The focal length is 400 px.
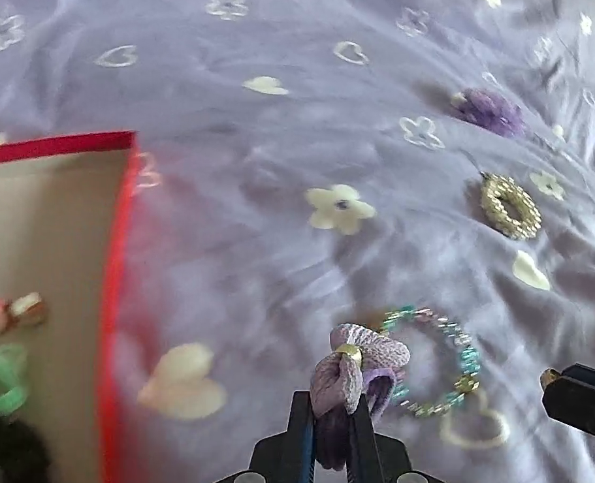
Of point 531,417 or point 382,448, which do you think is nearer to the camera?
point 382,448

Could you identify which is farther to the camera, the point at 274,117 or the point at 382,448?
the point at 274,117

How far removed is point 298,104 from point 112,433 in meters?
0.28

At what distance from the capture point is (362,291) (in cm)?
22.0

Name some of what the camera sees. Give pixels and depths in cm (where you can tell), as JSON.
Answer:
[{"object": "pearl bracelet", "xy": [510, 207]}, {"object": "red box", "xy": [118, 240], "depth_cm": 19.0}, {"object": "purple bow hair tie", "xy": [354, 375]}]

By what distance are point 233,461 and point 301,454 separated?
0.255 feet

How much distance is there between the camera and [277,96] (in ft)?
1.07

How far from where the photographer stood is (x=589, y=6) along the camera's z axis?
0.51 m

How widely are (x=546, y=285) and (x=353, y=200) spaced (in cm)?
15.6

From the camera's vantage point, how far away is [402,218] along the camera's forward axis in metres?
0.26

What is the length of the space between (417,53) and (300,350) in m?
0.43

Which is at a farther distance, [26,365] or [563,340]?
[563,340]

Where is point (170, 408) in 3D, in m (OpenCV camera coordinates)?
(-0.056, 0.070, 0.157)

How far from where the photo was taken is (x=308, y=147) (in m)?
0.29

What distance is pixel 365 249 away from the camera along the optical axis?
9.42 inches

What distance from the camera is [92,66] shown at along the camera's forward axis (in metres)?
0.31

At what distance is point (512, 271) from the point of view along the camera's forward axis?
256 mm

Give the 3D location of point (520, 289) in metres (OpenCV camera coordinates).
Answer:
(0.153, 0.029, 0.246)
